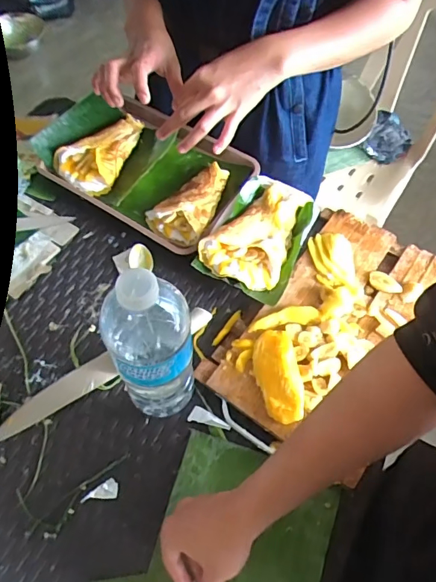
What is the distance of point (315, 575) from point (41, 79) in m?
1.745

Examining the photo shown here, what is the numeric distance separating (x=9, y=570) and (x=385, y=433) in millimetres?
400

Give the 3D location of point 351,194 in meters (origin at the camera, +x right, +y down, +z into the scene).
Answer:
(0.326, -0.234, 1.110)

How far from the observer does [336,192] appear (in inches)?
43.12

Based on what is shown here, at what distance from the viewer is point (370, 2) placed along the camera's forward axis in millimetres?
507

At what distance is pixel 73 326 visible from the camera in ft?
1.910

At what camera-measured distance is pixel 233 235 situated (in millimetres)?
600

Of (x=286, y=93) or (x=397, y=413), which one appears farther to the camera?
(x=286, y=93)

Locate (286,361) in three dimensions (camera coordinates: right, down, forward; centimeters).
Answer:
(8.1, 8.3, 53.9)

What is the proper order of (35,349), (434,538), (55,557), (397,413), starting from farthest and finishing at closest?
(35,349)
(55,557)
(434,538)
(397,413)

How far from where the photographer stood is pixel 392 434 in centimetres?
34.9

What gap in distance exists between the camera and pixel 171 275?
24.11 inches

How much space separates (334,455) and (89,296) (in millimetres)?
378

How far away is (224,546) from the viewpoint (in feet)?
1.241

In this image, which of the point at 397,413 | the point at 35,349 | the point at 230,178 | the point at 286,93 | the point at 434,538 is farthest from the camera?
the point at 230,178

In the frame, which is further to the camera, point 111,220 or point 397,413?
point 111,220

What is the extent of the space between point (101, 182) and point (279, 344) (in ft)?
1.139

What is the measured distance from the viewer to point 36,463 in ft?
1.660

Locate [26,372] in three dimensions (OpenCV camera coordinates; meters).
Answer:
(-0.233, 0.099, 0.555)

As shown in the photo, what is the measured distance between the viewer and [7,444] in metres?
0.516

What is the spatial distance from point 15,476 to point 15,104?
152.1 cm

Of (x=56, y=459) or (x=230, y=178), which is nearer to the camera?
(x=56, y=459)

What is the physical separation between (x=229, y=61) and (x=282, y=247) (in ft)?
0.778
